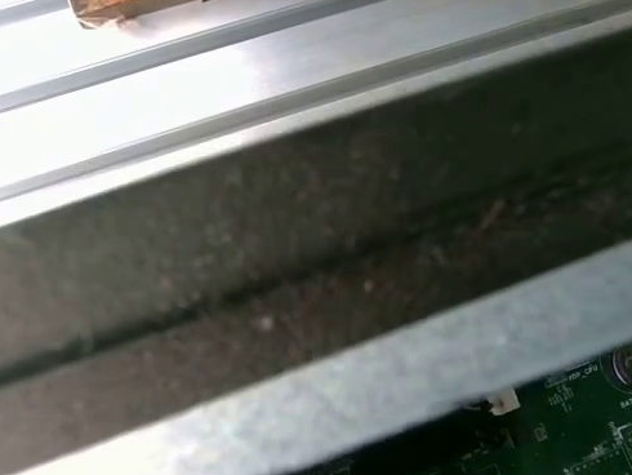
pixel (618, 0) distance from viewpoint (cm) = 22.6
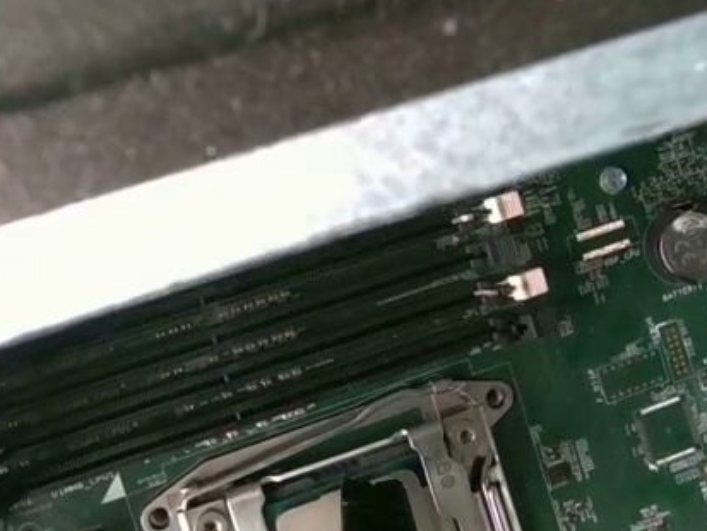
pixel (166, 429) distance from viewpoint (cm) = 17.4
